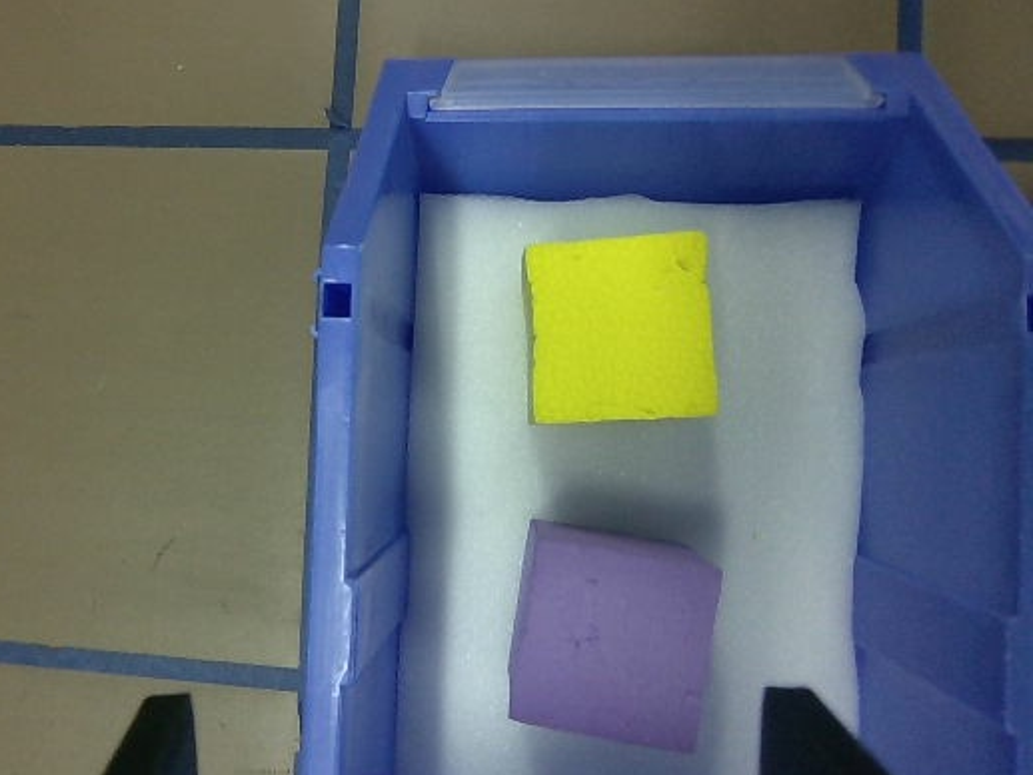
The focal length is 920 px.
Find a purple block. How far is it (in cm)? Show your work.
Location: (614, 638)
Endpoints: (517, 620), (710, 654)
Apparent size = √((710 − 517)² + (654 − 620)²) = 196 px
Real size ≈ 6.0 cm
Depth = focal length × real size / apparent size = 920 × 6.0 / 196 = 28.2 cm
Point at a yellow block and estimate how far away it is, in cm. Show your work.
Location: (624, 328)
Endpoints: (614, 238), (626, 420)
Apparent size = √((626 − 614)² + (420 − 238)²) = 182 px
Real size ≈ 5.8 cm
Depth = focal length × real size / apparent size = 920 × 5.8 / 182 = 29.3 cm
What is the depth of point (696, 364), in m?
0.29
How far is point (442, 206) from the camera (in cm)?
36.4
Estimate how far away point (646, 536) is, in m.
0.35
